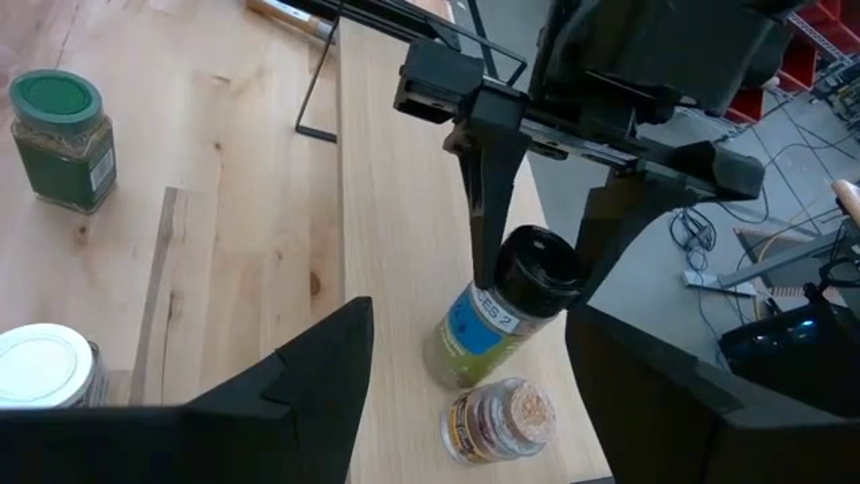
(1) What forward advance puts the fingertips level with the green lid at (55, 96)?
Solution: 0.20 metres.
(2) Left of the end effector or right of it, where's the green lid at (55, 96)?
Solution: Left.
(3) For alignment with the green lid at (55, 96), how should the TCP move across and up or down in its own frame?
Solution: Left 0.25 metres; up 0.05 metres.
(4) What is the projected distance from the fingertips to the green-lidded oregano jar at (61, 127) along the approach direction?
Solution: 0.19 metres.
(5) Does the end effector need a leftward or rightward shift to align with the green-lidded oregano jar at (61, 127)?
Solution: Left.
